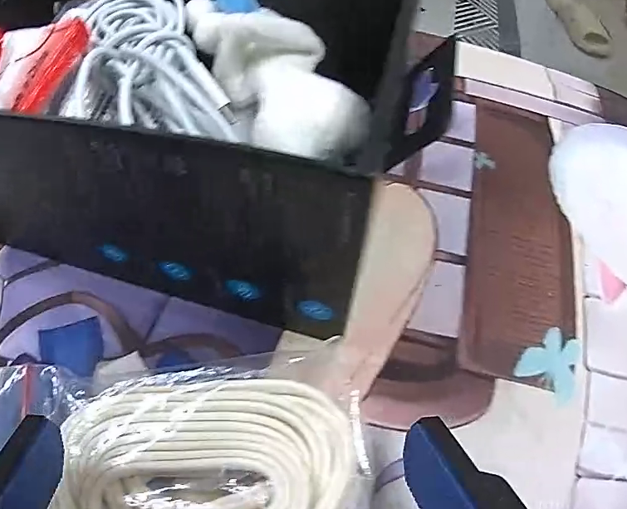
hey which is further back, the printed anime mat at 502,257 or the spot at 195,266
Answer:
printed anime mat at 502,257
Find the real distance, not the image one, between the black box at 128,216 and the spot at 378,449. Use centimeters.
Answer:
9.5
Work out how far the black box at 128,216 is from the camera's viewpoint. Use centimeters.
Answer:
13.0
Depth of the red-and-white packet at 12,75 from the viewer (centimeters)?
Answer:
14.1
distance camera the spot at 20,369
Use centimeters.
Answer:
14.3
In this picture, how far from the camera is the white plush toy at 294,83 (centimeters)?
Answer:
15.5
